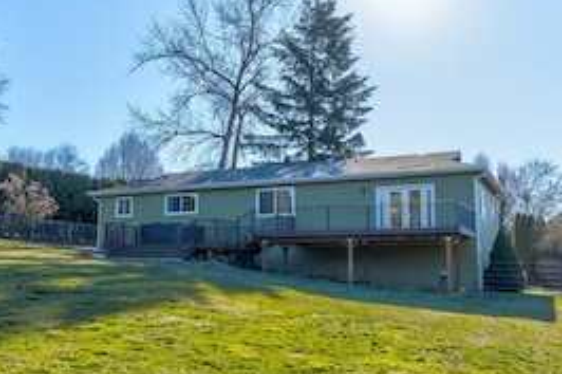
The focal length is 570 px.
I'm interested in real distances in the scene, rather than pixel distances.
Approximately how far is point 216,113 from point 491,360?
27.5 meters

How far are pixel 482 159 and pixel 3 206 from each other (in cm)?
3405

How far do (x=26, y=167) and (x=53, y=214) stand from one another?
278 centimetres

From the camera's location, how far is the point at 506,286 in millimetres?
20252

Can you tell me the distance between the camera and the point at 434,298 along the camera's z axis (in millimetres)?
14707

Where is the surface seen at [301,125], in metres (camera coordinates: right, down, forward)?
(1.23, -3.65, 34.10)

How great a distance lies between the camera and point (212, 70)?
32.7 m

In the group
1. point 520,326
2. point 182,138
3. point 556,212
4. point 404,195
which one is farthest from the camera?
point 556,212

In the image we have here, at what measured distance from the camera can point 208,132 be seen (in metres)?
32.7

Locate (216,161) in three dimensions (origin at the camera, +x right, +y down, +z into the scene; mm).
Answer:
(-3679, -1472, 33215)

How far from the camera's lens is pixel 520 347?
8.11 m

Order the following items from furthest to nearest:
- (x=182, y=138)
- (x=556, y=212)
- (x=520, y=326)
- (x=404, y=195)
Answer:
(x=556, y=212), (x=182, y=138), (x=404, y=195), (x=520, y=326)

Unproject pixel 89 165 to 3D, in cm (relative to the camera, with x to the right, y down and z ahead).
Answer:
(-2050, -229, 6237)

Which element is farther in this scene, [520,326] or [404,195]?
[404,195]

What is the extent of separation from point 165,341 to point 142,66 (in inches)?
1113

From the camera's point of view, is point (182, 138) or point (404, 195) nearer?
point (404, 195)

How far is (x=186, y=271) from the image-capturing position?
15040 millimetres

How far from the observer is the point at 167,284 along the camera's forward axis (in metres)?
11.9

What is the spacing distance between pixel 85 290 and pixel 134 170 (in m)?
50.0

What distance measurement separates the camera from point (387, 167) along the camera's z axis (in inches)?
794

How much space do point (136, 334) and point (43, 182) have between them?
25.6 m

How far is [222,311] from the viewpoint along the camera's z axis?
9296 millimetres
